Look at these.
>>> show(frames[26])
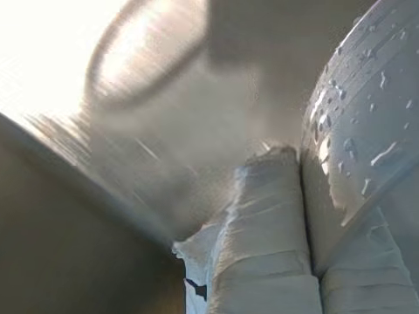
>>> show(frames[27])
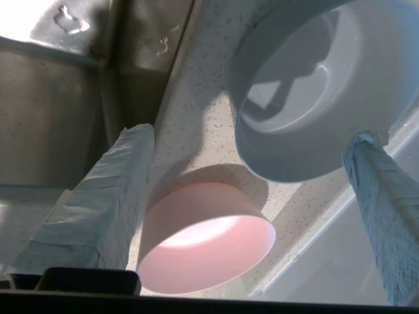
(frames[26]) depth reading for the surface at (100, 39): 32.8 centimeters
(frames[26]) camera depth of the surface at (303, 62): 34.4 centimeters
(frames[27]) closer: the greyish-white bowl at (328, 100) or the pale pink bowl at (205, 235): The greyish-white bowl
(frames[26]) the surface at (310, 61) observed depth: 34.4 centimeters
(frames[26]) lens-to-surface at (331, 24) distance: 33.9 centimeters
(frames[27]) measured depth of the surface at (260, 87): 19.9 centimeters
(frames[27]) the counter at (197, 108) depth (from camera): 19.5 centimeters
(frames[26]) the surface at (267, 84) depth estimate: 34.7 centimeters
